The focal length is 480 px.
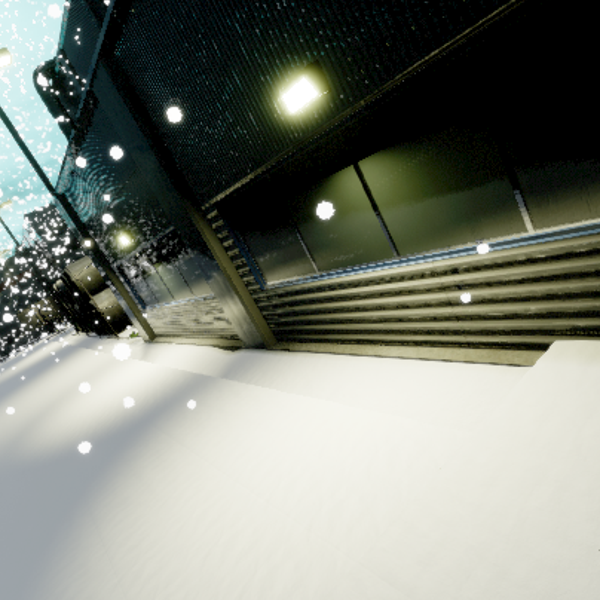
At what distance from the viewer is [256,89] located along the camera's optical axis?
516 centimetres

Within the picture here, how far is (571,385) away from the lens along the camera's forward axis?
337cm

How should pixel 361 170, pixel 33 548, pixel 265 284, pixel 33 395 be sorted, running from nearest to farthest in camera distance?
pixel 361 170 → pixel 33 548 → pixel 265 284 → pixel 33 395

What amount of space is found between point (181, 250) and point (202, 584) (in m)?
7.30

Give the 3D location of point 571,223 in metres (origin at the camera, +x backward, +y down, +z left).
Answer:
(-3.51, -0.54, -1.95)

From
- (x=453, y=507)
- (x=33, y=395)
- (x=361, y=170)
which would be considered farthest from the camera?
(x=33, y=395)

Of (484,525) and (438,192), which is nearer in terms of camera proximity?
(484,525)

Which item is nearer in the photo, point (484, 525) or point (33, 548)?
point (484, 525)

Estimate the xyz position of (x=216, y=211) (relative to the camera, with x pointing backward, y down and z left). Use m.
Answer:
(-7.33, -1.33, 1.28)

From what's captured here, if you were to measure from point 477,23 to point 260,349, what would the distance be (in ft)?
20.0

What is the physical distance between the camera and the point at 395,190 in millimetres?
4615

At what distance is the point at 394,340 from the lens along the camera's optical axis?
566cm

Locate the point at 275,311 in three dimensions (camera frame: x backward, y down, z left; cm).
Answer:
(-763, 19, 40)

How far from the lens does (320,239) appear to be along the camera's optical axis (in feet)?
19.5

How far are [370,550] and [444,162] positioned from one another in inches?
120

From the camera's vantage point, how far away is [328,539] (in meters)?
3.07

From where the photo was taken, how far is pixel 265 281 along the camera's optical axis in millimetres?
7564

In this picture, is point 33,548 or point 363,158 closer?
point 363,158

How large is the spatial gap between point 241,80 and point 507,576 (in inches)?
198

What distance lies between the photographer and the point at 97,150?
9.85 meters

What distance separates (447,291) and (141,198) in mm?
6869

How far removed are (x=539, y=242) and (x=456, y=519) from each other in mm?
2127

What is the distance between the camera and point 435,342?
5.11 m
